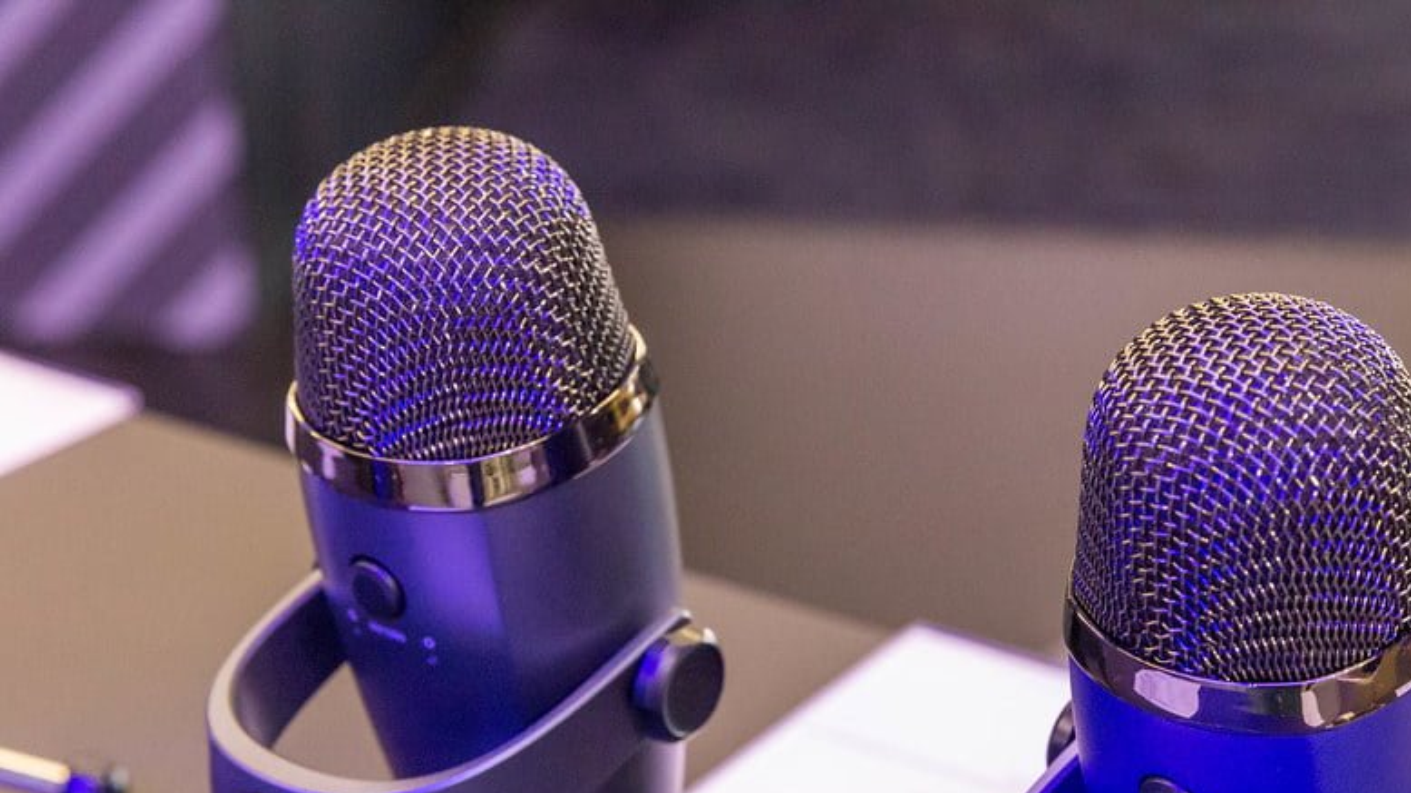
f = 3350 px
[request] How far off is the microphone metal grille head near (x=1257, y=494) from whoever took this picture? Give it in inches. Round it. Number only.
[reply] 20
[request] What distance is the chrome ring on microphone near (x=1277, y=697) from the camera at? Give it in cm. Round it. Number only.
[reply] 52
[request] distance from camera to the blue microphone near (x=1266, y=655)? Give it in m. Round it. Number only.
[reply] 0.52
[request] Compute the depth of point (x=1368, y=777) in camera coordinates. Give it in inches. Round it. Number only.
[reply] 21
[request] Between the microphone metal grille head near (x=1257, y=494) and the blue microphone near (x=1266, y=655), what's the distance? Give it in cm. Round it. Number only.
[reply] 3
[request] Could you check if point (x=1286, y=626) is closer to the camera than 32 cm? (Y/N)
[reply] N
